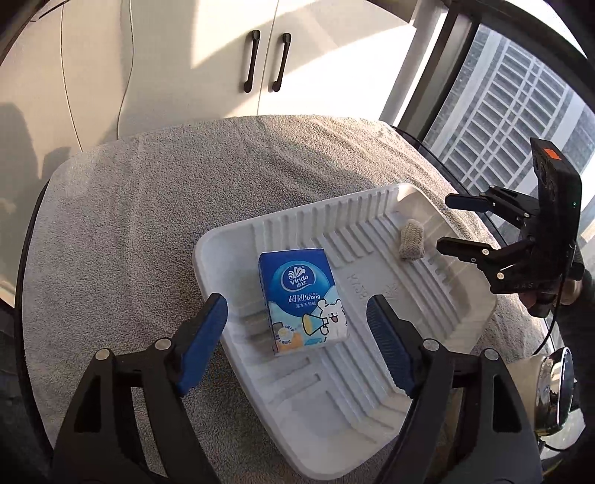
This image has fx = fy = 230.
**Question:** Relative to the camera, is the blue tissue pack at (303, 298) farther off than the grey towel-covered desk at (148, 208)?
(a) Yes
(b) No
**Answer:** b

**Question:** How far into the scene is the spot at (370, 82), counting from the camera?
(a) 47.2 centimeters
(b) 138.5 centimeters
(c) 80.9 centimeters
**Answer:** a

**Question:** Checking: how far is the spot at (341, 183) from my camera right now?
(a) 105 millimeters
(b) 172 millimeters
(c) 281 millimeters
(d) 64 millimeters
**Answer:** c

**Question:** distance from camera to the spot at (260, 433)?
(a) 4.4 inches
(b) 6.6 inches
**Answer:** a

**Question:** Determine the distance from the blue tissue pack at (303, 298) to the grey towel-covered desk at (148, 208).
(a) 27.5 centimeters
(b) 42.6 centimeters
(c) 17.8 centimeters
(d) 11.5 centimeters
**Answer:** c

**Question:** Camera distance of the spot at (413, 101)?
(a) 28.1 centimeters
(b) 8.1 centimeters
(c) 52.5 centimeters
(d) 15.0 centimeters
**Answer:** c

